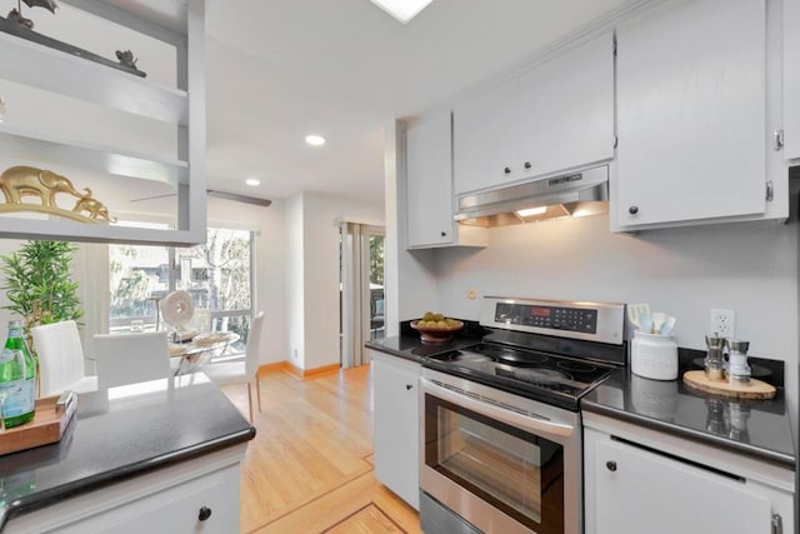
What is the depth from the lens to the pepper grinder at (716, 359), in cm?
120.1
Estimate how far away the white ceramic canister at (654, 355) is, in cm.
129.4
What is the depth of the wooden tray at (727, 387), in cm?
111.2
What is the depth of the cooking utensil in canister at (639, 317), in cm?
141.3
